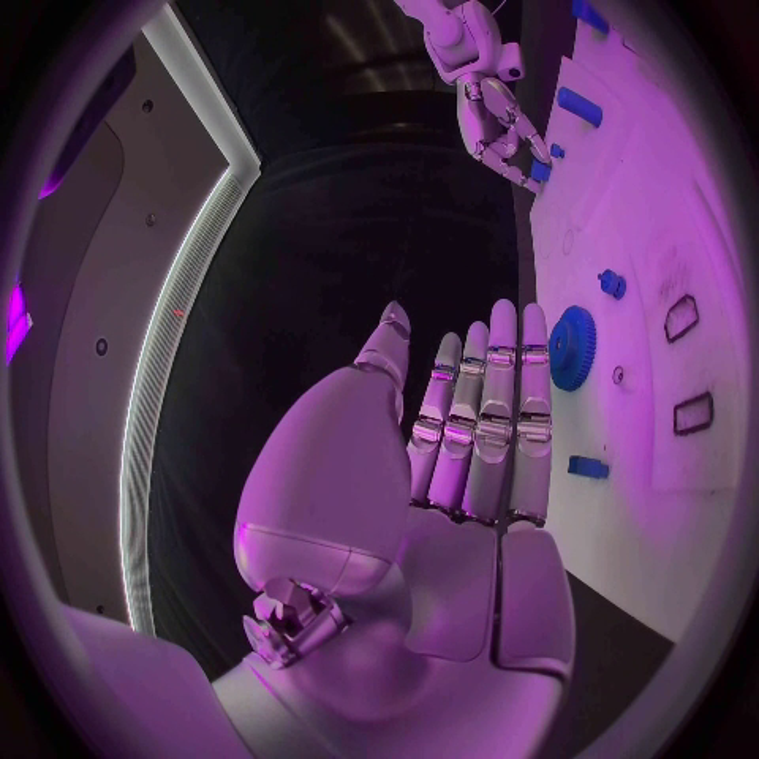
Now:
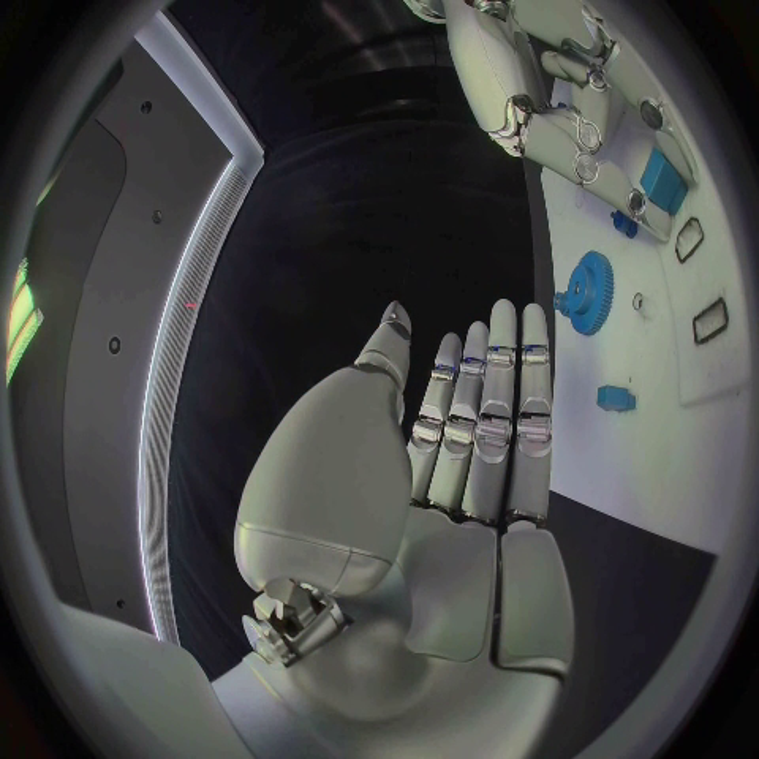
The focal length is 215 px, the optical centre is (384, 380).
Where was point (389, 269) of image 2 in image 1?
[376, 293]
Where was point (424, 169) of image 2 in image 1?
[416, 194]
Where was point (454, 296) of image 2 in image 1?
[439, 324]
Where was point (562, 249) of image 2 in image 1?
[546, 292]
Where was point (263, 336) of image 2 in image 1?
[249, 350]
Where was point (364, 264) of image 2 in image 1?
[352, 287]
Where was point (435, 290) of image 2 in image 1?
[421, 317]
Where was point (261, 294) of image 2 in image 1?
[250, 308]
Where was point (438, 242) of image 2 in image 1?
[426, 269]
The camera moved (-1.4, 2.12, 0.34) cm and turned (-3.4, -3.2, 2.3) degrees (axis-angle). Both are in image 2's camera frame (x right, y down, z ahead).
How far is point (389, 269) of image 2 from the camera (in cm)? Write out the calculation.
Match in image 1: (376, 293)
Lens distortion: too large to triangulate
Depth: about 65.8 cm
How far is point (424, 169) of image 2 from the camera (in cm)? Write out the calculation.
Match in image 1: (416, 194)
Lens distortion: too large to triangulate
Depth: about 65.9 cm
